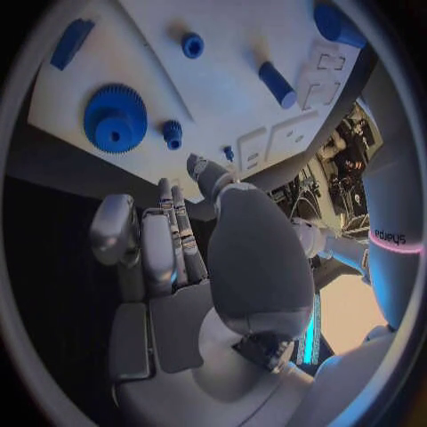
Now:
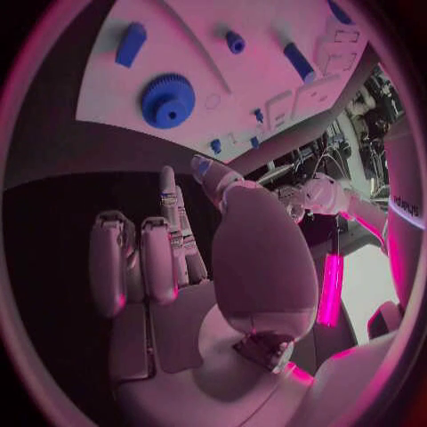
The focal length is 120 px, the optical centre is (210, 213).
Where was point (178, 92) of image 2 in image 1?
[126, 108]
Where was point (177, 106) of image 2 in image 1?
[121, 125]
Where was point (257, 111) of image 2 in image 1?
[227, 149]
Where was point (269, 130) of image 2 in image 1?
[241, 171]
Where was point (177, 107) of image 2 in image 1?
[121, 126]
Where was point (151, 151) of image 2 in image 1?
[104, 177]
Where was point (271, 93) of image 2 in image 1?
[243, 128]
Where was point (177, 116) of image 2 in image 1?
[121, 139]
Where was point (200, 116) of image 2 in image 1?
[157, 144]
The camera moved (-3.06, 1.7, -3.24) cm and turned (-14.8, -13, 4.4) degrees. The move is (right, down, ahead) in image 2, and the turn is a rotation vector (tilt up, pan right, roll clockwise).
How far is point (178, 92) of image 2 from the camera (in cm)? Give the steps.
Match in image 1: (126, 108)
Lens distortion: too large to triangulate
Estimated depth ≈ 9.7 cm
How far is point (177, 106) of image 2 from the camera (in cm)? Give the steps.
Match in image 1: (121, 125)
Lens distortion: too large to triangulate
Estimated depth ≈ 10.5 cm
